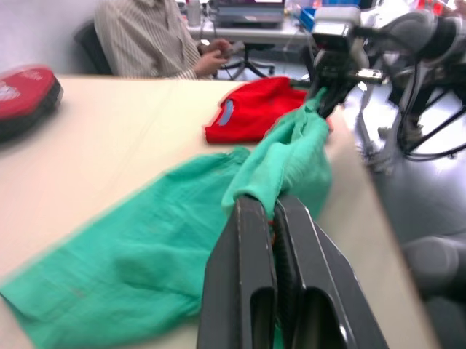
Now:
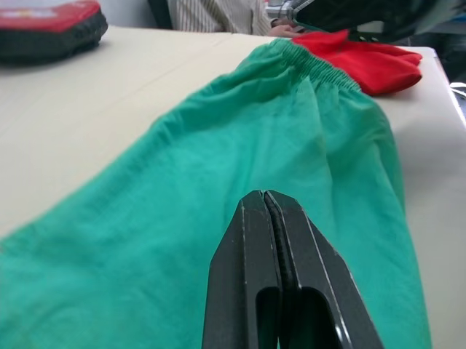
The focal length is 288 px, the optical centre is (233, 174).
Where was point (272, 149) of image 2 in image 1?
hidden
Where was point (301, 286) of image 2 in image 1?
on the gripper
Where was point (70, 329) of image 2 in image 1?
out of view
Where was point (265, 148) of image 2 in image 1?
hidden
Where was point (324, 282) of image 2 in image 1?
on the gripper
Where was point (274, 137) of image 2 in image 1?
hidden
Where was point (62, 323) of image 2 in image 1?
out of view
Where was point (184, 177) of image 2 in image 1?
hidden
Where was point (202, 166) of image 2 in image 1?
hidden
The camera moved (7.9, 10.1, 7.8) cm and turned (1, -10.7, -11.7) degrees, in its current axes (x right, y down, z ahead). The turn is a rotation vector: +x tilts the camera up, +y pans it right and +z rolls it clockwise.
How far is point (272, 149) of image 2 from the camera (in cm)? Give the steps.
Match in image 1: hidden, so can't triangulate
Estimated depth ≈ 21.5 cm
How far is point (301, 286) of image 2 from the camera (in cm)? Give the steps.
Match in image 1: it moves with the camera, so can't triangulate
Estimated depth ≈ 5.7 cm
